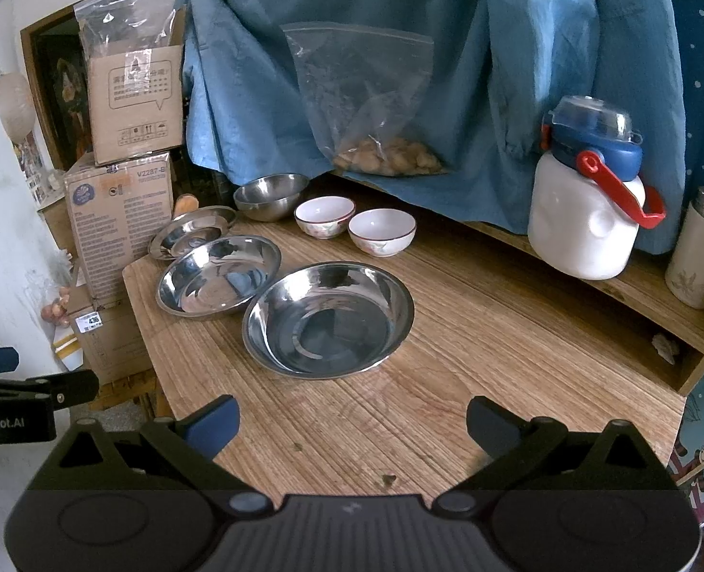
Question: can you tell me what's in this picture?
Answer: it shows metal dishes and two small patterned bowls on a wooden surface, with cardboard boxes on the left, a blue cloth behind, and a white jug on the right.

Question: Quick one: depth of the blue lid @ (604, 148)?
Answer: The blue lid @ (604, 148) appears at a camera distance of 0.210 meters.

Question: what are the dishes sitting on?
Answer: a wooden table

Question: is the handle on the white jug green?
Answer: no, it's red

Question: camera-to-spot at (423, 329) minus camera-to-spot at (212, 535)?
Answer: The spot at (423, 329) is farther from the camera than the spot at (212, 535) by 0.302 meters.

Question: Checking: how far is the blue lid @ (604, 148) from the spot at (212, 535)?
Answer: Straight-line distance, the blue lid @ (604, 148) to the spot at (212, 535): 0.311 meters.

